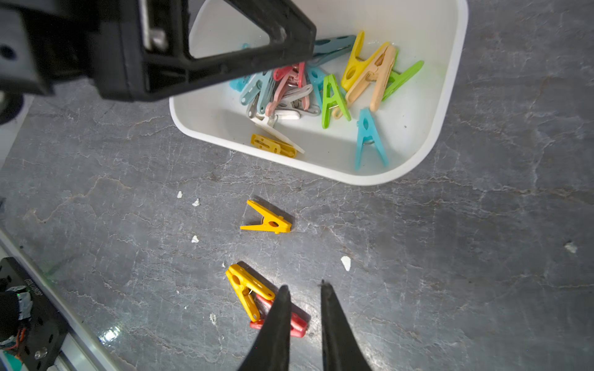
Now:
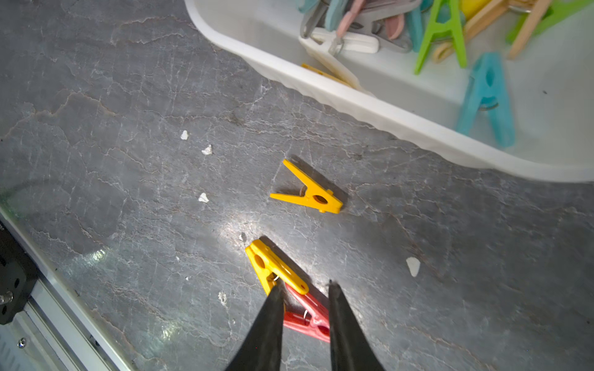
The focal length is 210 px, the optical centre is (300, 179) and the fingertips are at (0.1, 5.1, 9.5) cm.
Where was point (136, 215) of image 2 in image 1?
[146, 262]
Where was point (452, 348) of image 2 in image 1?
[383, 323]
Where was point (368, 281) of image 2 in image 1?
[317, 281]
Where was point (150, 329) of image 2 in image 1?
[157, 359]
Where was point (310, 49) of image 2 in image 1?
[256, 123]
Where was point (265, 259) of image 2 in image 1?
[240, 277]
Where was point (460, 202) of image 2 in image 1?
[369, 208]
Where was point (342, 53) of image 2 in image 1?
[278, 121]
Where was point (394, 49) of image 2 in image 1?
[310, 115]
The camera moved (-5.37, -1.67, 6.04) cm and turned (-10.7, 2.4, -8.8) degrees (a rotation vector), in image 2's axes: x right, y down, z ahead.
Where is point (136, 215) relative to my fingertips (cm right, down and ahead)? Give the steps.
Same point in image 1: (146, 262)
Lens distortion: small, but non-square pixels can throw off triangulation
Depth ≈ 21.1 cm
Right of the camera ≈ -16.6 cm
Down from the camera ≈ 3.3 cm
From the fingertips = (right, down, depth) − fingertips = (-16.6, 3.3, 21.1) − (0.1, 5.1, 9.5) = (-16.7, -1.8, 11.6) cm
Would the fingertips close on that exact spot? no
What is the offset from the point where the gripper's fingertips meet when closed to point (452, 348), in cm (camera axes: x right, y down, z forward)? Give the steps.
Same point in image 1: (383, 323)
Lens distortion: small
Without the rotation = (383, 323) rotated by (10.7, -2.4, 8.8) degrees = (348, 279)
Parallax in x = 348 − 452 = -104 px
Pixels from centre = 348 − 300 = 48 px
Depth = (focal length × move right − pixels from centre × move ahead) / parallax = (210 × (-5.37) − 48 × 6.04) / (-104) = (-1127.7 − 289.92) / (-104) = -1417.62 / (-104) = 13.6 cm
Right of the camera ≈ 9.8 cm
Down from the camera ≈ 10.2 cm
From the fingertips = (right, down, depth) − fingertips = (9.8, 10.2, 13.6) − (0.1, 5.1, 9.5) = (9.7, 5.1, 4.1) cm
Would the fingertips close on that exact spot? no
